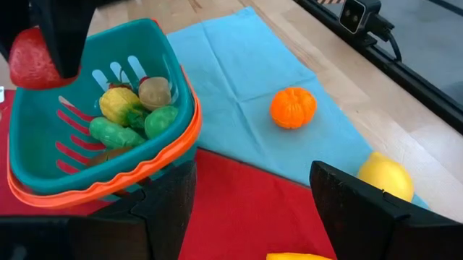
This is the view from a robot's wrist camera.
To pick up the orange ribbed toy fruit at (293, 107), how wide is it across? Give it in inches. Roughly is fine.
~2 inches
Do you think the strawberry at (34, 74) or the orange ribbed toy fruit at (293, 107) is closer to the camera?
the strawberry
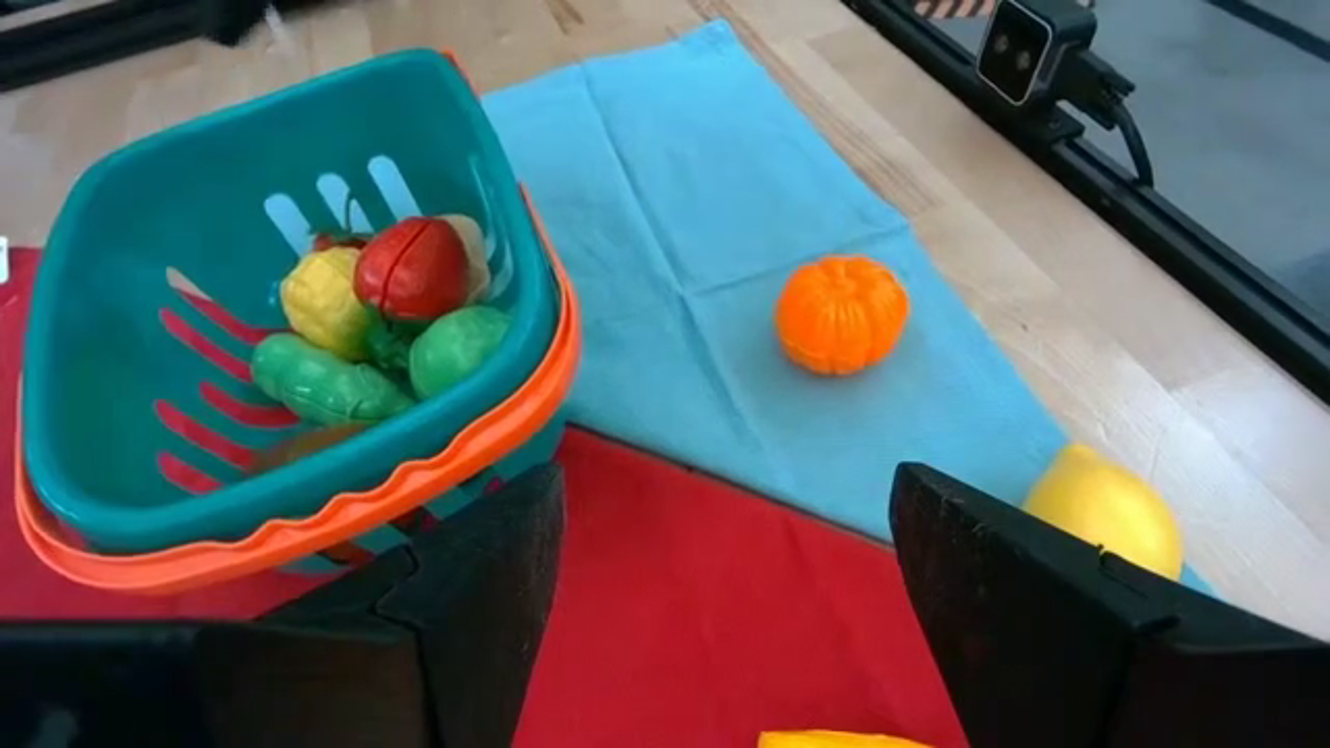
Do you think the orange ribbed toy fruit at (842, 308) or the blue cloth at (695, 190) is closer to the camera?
the orange ribbed toy fruit
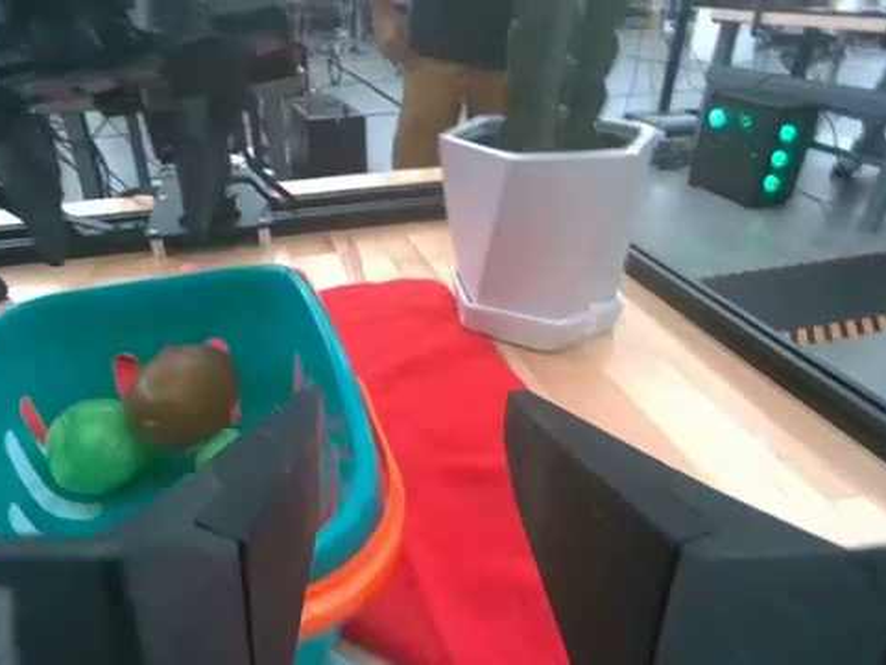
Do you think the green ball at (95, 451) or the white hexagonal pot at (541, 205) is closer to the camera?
the green ball
